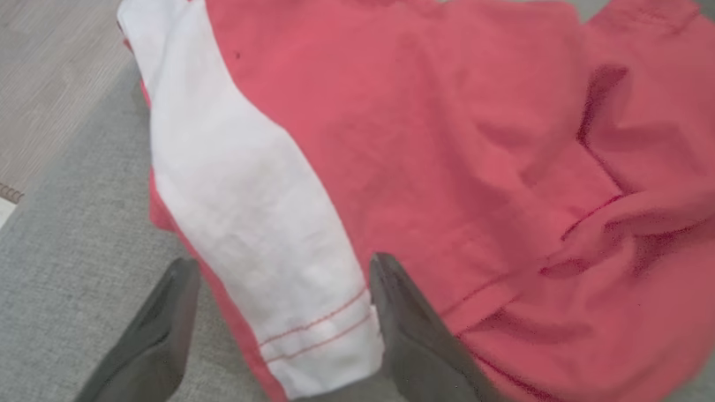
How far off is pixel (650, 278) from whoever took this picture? 141 millimeters
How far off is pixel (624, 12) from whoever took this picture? 214 millimeters
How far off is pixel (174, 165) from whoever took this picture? 111 millimeters
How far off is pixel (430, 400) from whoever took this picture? 75 millimeters
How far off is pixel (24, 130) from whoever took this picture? 567 millimeters
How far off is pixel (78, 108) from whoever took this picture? 599 millimeters
